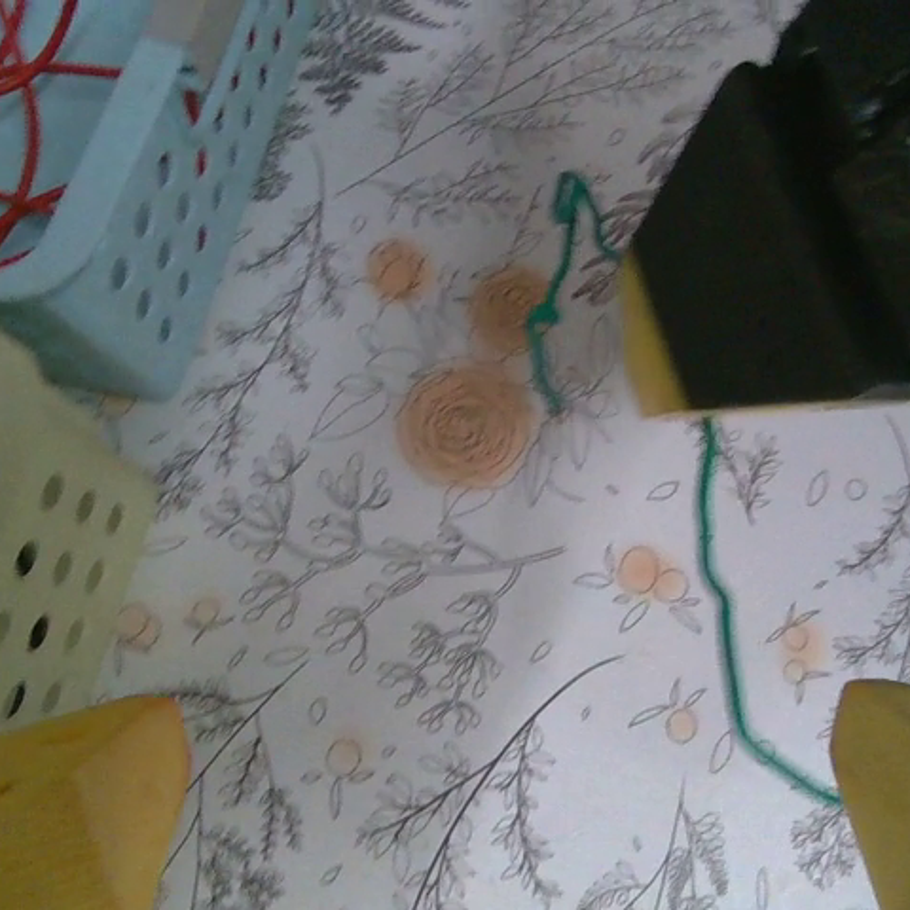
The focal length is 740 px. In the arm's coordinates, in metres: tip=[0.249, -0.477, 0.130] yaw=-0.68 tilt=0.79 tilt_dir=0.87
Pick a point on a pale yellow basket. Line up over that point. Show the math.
Pale yellow basket: at (25, 626)
Going straight down, the gripper lands at: (499, 719)
Error right in the picture ≈ -0.102 m
Error up in the picture ≈ 0.019 m
Picture right, in the arm's axes = (cos(yaw), sin(yaw)) = (cos(-0.68), sin(-0.68)) = (0.778, -0.629)
Picture up, in the arm's axes = (-sin(yaw), cos(yaw)) = (0.629, 0.778)
Move = error right × picture right + error up × picture up = -0.102 × (0.778, -0.629) + 0.019 × (0.629, 0.778) = (-0.067, 0.079) m
Goal = tip + move = (0.249, -0.477) + (-0.067, 0.079) = (0.182, -0.398) m
Distance to move = √((-0.067)² + 0.079²) = 0.104 m
Lined up already (within 0.02 m)? 0.104 ≥ 0.02, so no
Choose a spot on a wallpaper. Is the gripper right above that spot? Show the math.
Wallpaper: at (421, 607)
Going straight down, the gripper lands at: (499, 719)
Error right in the picture ≈ -0.021 m
Error up in the picture ≈ 0.029 m
Picture right, in the arm's axes = (cos(yaw), sin(yaw)) = (cos(-0.68), sin(-0.68)) = (0.778, -0.629)
Picture up, in the arm's axes = (-sin(yaw), cos(yaw)) = (0.629, 0.778)
Move = error right × picture right + error up × picture up = -0.021 × (0.778, -0.629) + 0.029 × (0.629, 0.778) = (0.002, 0.036) m
Goal = tip + move = (0.249, -0.477) + (0.002, 0.036) = (0.251, -0.441) m
Distance to move = √(0.002² + 0.036²) = 0.036 m
Lined up (within 0.02 m)? 0.036 ≥ 0.02, so no
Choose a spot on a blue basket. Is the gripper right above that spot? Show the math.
Blue basket: at (110, 294)
Going straight down, the gripper lands at: (499, 719)
Error right in the picture ≈ -0.088 m
Error up in the picture ≈ 0.093 m
Picture right, in the arm's axes = (cos(yaw), sin(yaw)) = (cos(-0.68), sin(-0.68)) = (0.778, -0.629)
Picture up, in the arm's axes = (-sin(yaw), cos(yaw)) = (0.629, 0.778)
Move = error right × picture right + error up × picture up = -0.088 × (0.778, -0.629) + 0.093 × (0.629, 0.778) = (-0.010, 0.128) m
Goal = tip + move = (0.249, -0.477) + (-0.010, 0.128) = (0.239, -0.349) m
Distance to move = √((-0.010)² + 0.128²) = 0.128 m
Lined up (within 0.02 m)? 0.128 ≥ 0.02, so no
